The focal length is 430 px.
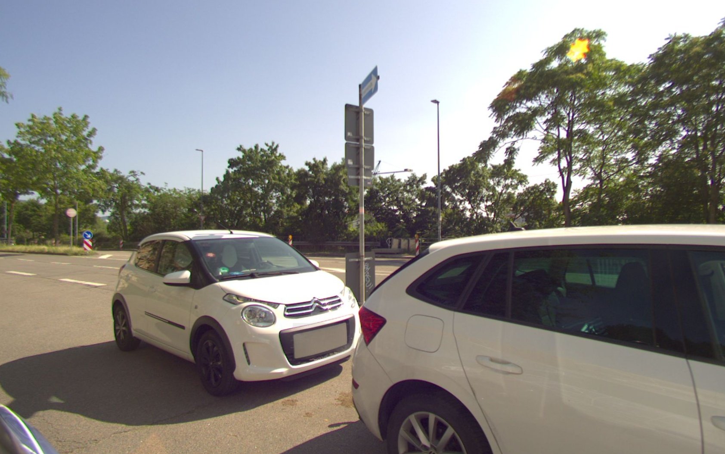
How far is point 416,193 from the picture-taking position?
112ft

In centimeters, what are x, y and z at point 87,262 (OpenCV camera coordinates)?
(-1590, 201, 2521)

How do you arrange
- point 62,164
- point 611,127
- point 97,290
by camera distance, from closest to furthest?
point 97,290 < point 611,127 < point 62,164

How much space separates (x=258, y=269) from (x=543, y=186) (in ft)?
108

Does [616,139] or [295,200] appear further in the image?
[295,200]

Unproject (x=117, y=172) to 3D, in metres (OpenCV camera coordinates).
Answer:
(-33.23, -7.20, 59.15)

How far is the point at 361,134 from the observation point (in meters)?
5.89

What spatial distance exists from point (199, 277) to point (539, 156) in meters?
32.9

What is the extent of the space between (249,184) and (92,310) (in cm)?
3495

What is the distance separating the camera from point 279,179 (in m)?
43.2

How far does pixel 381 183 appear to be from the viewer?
32.6m

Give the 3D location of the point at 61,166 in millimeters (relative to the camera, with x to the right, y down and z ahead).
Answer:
(-23179, -4565, 33711)

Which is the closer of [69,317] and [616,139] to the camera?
[69,317]

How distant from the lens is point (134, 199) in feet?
181

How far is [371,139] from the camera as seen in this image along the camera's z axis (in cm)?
601

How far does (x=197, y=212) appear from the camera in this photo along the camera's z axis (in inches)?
2084

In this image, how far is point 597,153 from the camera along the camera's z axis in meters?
31.8

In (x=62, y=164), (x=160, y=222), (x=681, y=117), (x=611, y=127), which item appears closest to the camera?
(x=681, y=117)

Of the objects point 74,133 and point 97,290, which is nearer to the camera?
point 97,290

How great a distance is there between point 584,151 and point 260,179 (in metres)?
28.9

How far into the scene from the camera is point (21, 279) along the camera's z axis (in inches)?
616

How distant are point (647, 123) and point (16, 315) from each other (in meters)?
28.6

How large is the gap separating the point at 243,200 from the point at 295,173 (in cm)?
886
